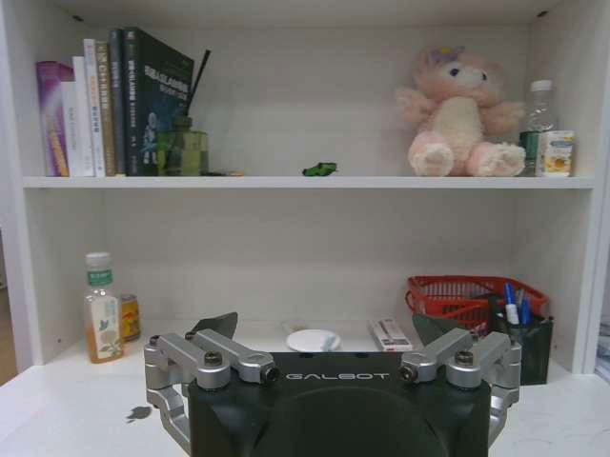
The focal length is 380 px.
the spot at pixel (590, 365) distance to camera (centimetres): 66.7
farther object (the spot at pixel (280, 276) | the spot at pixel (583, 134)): spot at pixel (280, 276)
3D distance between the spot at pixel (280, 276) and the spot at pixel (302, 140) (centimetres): 32.5
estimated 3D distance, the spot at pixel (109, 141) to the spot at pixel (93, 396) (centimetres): 43.6
